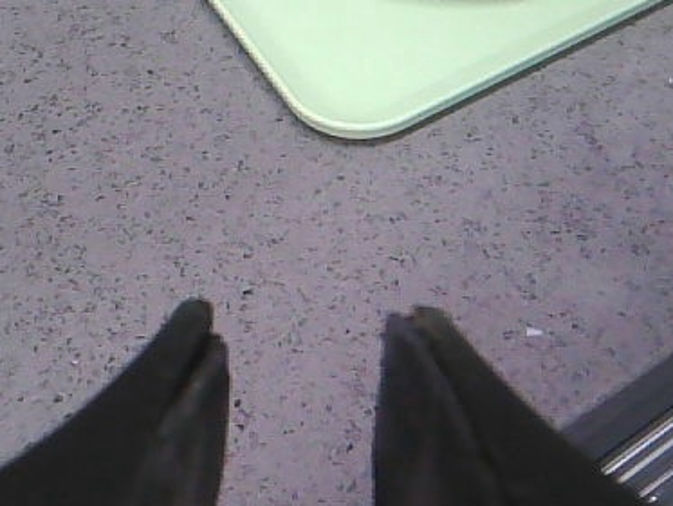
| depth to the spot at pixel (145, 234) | 33.6 cm |
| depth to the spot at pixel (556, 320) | 31.3 cm |
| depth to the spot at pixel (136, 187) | 34.7 cm |
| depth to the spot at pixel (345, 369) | 30.5 cm |
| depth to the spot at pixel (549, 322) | 31.3 cm |
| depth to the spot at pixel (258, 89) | 37.3 cm |
